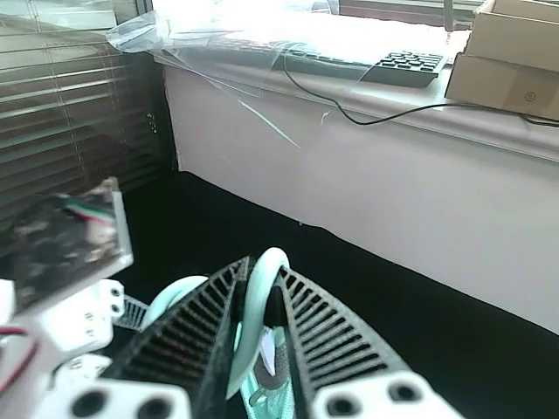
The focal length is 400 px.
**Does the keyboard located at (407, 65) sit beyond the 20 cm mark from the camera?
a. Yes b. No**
a

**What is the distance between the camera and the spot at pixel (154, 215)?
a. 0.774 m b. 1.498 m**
a

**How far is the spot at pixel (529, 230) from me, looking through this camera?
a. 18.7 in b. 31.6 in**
a

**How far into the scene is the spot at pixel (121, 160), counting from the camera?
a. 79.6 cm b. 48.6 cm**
a

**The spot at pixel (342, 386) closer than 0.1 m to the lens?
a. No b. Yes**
b

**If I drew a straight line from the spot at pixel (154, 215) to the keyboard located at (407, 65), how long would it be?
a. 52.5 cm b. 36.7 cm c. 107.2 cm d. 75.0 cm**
a

